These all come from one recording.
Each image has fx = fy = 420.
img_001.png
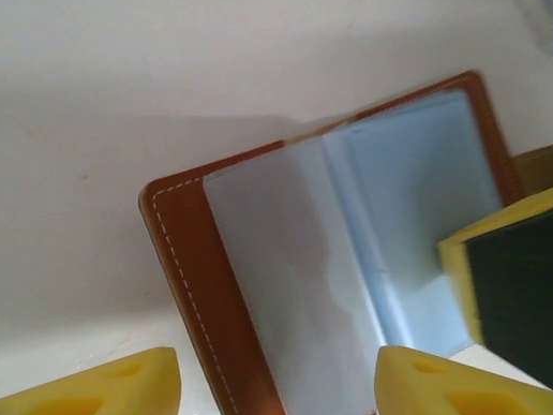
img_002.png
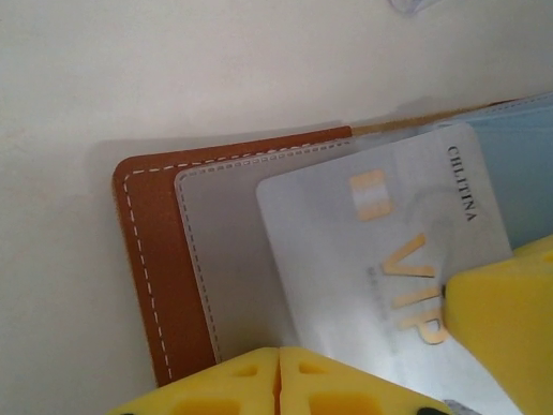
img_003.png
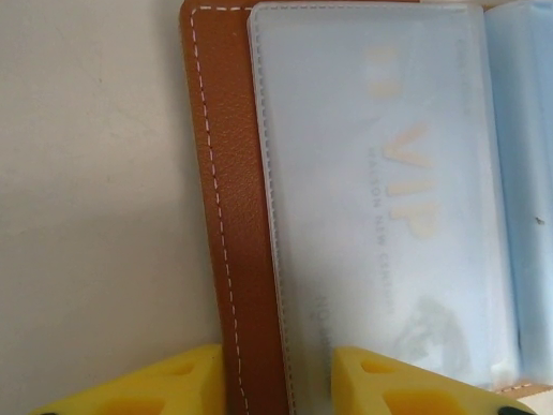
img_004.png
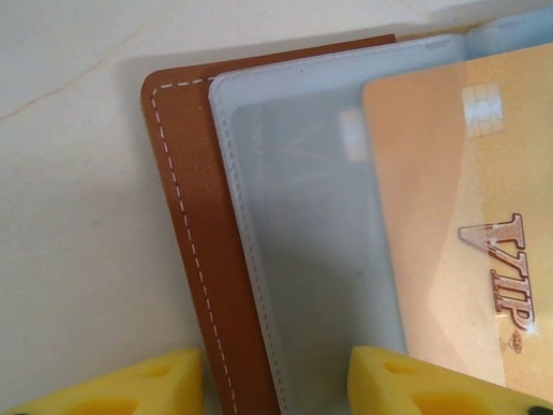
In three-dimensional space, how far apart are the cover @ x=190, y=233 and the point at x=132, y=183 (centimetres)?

roughly 1.7 centimeters

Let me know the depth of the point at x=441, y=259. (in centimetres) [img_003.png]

It's 9.9 centimeters away.

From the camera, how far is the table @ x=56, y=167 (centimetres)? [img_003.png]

The camera is 8.5 centimeters from the table @ x=56, y=167.

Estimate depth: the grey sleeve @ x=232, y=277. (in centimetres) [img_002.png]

That's 9.7 centimeters.

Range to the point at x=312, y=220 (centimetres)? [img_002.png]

About 10.0 centimeters from the camera.

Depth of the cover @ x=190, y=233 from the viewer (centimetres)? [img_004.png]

Roughly 8.6 centimeters from the viewpoint.

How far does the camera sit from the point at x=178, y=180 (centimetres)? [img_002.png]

Close to 9.3 centimeters.

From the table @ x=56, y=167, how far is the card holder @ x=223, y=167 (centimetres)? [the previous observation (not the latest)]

About 3.4 centimeters.

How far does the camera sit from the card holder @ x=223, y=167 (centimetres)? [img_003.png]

Depth: 8.6 centimeters.

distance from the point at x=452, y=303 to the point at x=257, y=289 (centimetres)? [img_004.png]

Around 4.5 centimeters.

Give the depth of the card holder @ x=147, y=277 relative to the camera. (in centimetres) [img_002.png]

Roughly 9.1 centimeters from the viewpoint.

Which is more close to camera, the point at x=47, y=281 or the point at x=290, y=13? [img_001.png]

It looks like the point at x=47, y=281 is nearer.

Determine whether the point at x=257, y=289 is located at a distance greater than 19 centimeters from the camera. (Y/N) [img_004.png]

N

